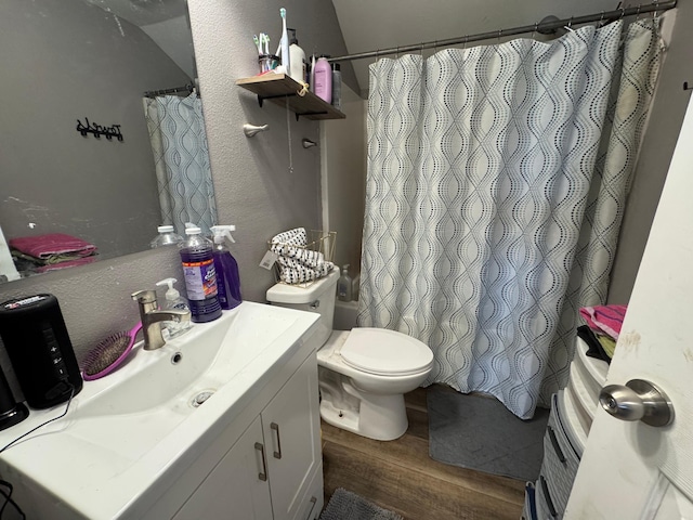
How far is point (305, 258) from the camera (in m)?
1.227
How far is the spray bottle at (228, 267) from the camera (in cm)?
91.3
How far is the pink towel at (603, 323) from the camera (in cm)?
81.7
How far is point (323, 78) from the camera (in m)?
1.235
